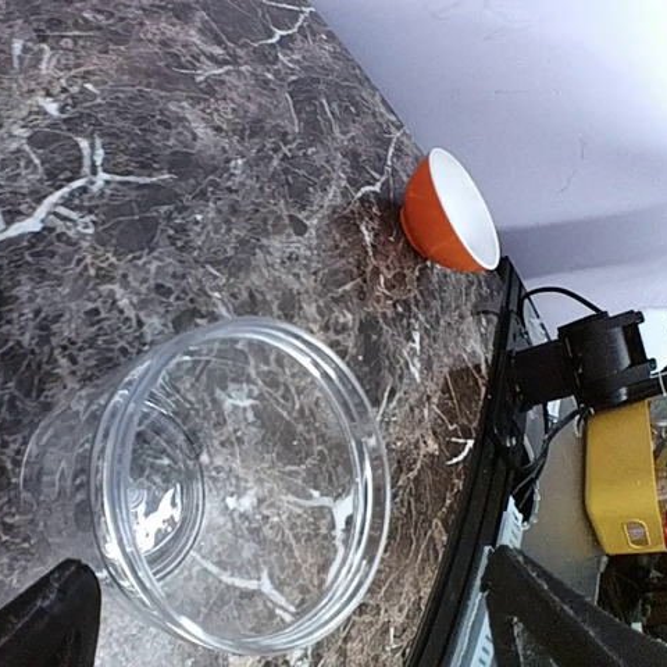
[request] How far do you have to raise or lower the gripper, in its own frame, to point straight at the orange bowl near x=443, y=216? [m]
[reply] The gripper's vertical error to the orange bowl near x=443, y=216, expressed in its own frame, is 0.031 m up.
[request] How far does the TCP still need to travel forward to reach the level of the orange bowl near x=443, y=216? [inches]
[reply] Something like 11.5 in.
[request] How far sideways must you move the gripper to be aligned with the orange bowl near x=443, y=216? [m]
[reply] 0.120 m right to line up with the orange bowl near x=443, y=216.
